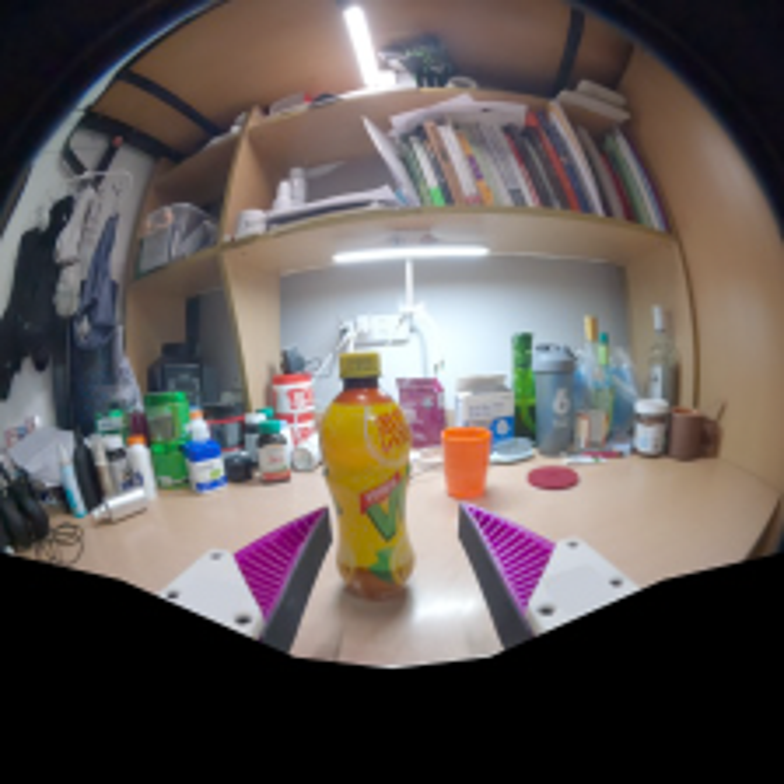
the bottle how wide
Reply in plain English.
Best guess: 6 centimeters.
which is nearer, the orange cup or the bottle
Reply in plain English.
The bottle is nearer.
